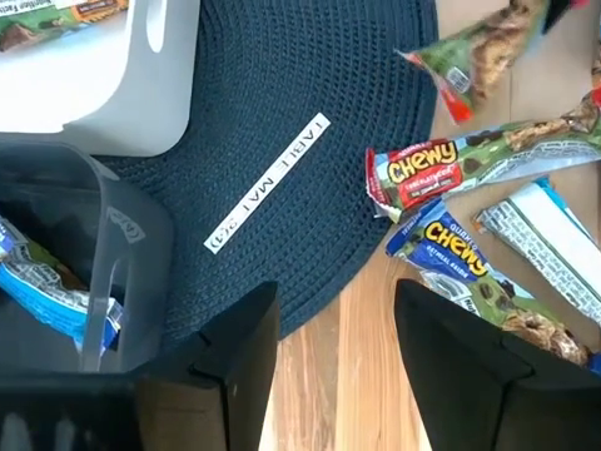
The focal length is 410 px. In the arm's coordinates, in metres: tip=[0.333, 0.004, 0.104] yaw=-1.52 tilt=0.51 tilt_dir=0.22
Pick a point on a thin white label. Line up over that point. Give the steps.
Thin white label: pixel (272, 182)
Going straight down, the gripper lands at: (341, 296)
Gap right in the image ≈ -0.037 m
Gap up in the image ≈ 0.063 m
Image right, in the arm's axes = (cos(yaw), sin(yaw)) = (cos(-1.52), sin(-1.52)) = (0.051, -0.999)
Image up, in the arm's axes = (-sin(yaw), cos(yaw)) = (0.999, 0.051)
Move = gap right × image right + gap up × image up = -0.037 × (0.051, -0.999) + 0.063 × (0.999, 0.051) = (0.061, 0.040) m
New position = tip + move = (0.333, 0.004) + (0.061, 0.040) = (0.394, 0.044) m
Distance to move = √(0.061² + 0.040²) = 0.073 m
Lined up before the move (within 0.02 m)? 0.073 ≥ 0.02, so no
